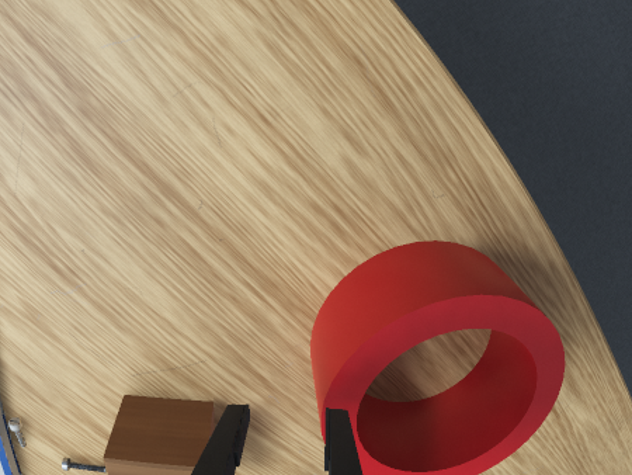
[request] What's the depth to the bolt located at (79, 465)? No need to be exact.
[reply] 22 cm
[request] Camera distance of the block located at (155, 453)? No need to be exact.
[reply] 18 cm
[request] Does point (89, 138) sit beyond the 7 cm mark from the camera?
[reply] Yes
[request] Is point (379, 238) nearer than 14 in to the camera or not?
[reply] Yes
